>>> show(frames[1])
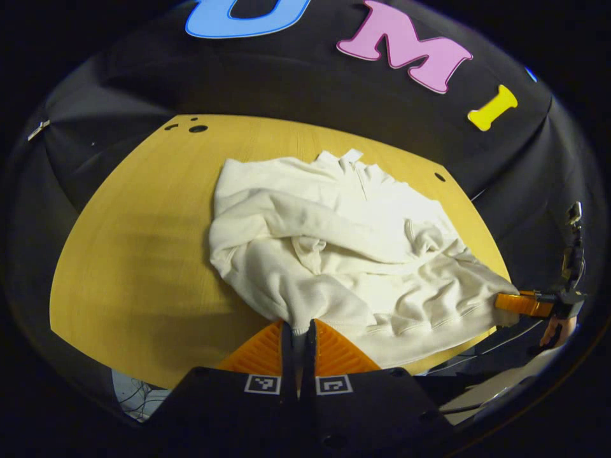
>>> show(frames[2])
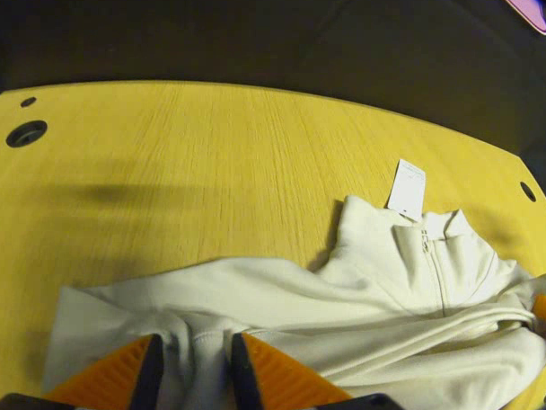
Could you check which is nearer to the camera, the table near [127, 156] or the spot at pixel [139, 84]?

the table near [127, 156]

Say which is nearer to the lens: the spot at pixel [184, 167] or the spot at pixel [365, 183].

the spot at pixel [184, 167]

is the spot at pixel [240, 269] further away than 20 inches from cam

no

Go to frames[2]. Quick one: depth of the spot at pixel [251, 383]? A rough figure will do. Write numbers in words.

three inches

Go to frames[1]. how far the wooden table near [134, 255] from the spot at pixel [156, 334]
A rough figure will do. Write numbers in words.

five inches

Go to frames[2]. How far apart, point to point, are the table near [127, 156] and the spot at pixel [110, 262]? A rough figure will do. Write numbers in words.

five inches

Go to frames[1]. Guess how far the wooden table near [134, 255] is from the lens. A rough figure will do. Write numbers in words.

eight inches

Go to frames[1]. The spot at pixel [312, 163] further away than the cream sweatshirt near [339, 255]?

yes

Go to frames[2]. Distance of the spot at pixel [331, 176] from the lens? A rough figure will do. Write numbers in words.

eleven inches

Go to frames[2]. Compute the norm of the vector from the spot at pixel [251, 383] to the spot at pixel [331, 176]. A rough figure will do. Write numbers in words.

nine inches

